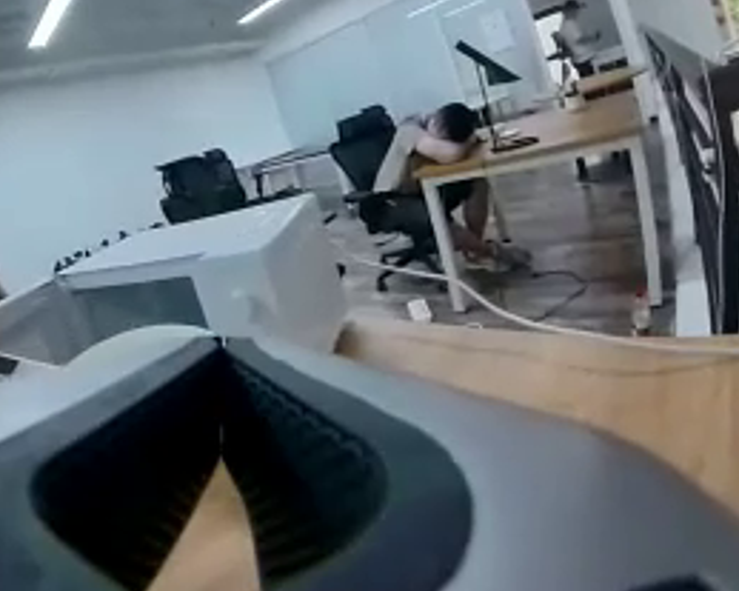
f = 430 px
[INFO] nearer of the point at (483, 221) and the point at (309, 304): The point at (309, 304)
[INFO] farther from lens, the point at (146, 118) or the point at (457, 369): The point at (146, 118)
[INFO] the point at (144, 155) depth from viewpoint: 5001mm
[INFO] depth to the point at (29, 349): 591mm
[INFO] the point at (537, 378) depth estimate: 607mm
